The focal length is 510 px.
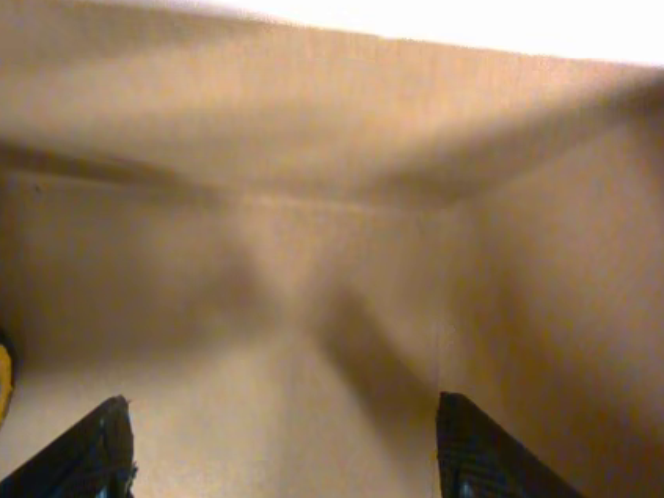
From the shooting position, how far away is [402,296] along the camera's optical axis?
156 mm

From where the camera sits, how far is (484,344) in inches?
5.78

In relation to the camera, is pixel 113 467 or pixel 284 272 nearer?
pixel 113 467

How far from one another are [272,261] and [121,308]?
4.5 centimetres

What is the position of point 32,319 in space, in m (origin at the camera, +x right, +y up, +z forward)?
(-0.084, -0.020, 0.134)

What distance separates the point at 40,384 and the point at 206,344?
4.7cm

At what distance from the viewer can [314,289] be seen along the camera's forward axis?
0.496 feet

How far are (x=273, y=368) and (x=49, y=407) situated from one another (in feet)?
0.207

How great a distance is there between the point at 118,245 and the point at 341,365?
7.3 centimetres

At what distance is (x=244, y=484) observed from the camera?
0.457 feet

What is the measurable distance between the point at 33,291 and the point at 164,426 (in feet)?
0.174

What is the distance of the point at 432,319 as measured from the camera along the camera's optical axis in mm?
157

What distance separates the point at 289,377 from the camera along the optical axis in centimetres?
14.6

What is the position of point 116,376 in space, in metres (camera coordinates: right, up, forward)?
(-0.060, -0.036, 0.137)

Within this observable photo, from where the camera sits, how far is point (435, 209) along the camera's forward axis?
0.158m

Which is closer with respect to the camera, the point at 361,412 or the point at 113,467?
the point at 113,467

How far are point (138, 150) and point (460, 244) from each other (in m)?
0.095

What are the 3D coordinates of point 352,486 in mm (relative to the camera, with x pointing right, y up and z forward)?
(5, -66, 145)

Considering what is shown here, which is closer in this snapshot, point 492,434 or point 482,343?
point 492,434

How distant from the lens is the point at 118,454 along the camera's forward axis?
0.288 feet

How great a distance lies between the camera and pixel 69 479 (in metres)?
0.067
